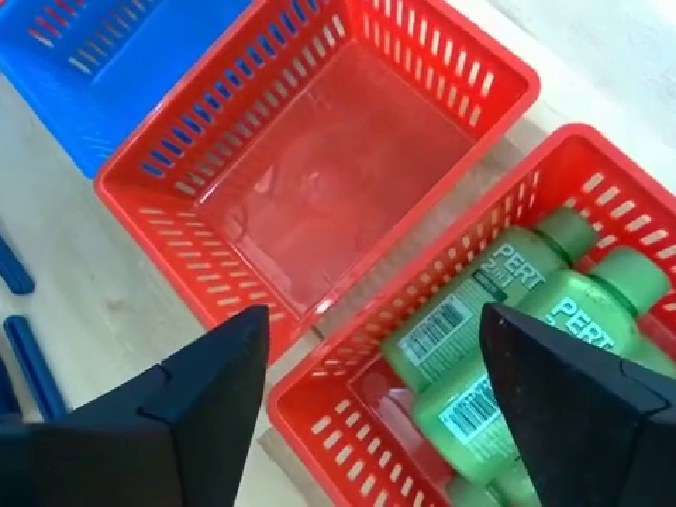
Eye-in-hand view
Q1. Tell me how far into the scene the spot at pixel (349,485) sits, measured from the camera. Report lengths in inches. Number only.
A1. 6.4

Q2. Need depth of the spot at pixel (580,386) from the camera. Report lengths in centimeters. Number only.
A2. 6.9

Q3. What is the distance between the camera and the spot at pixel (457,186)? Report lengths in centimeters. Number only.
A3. 21.6

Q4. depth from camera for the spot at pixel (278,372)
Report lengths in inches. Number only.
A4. 8.9

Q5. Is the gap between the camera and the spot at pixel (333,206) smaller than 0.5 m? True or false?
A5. true

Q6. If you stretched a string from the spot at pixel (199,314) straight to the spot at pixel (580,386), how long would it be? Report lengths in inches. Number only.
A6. 5.6

